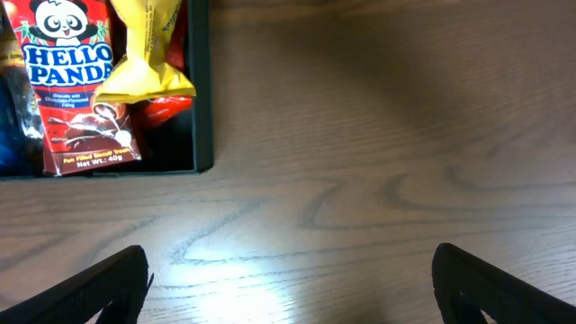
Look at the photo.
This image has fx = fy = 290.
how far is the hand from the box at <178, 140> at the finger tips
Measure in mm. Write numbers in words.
Two hundred thirty-five millimetres
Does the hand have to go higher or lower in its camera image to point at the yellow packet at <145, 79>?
Up
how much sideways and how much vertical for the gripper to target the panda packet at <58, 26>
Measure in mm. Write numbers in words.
Left: one hundred fifty-two millimetres / up: seventy-three millimetres
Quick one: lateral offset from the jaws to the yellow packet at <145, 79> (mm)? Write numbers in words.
Left: ninety-five millimetres
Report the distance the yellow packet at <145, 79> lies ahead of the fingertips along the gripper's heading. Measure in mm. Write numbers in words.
One hundred twenty-nine millimetres
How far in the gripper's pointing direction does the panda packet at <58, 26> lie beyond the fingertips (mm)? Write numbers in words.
One hundred forty millimetres
